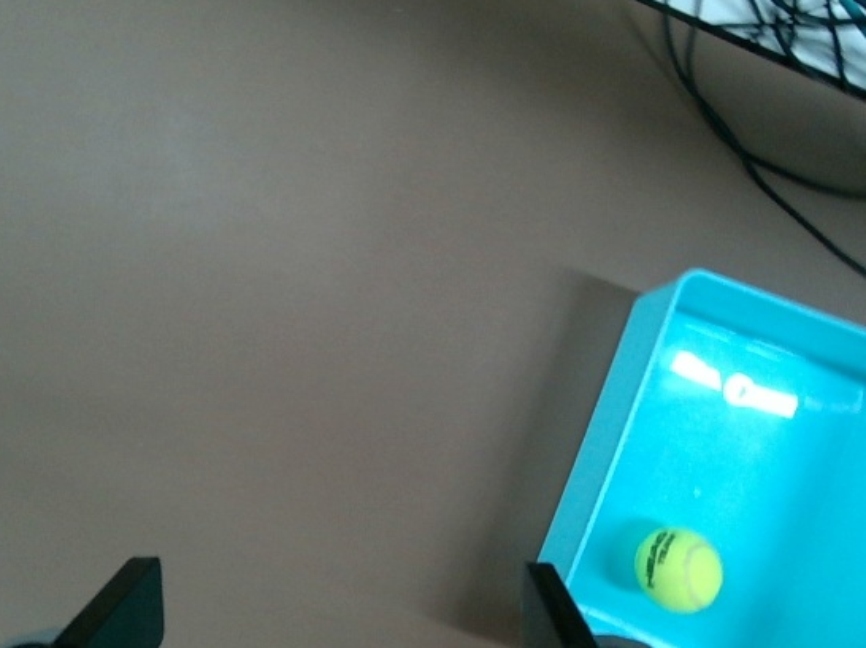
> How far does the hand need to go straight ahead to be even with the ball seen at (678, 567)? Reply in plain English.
Depth-wise, along the approach, the ball seen at (678, 567) lies in front of the fingers by 0.300 metres.
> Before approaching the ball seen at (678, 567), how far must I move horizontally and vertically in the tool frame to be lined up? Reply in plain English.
Aligning the claw with the ball seen at (678, 567) in gripper coordinates takes 0.243 metres to the right and 0.146 metres down.
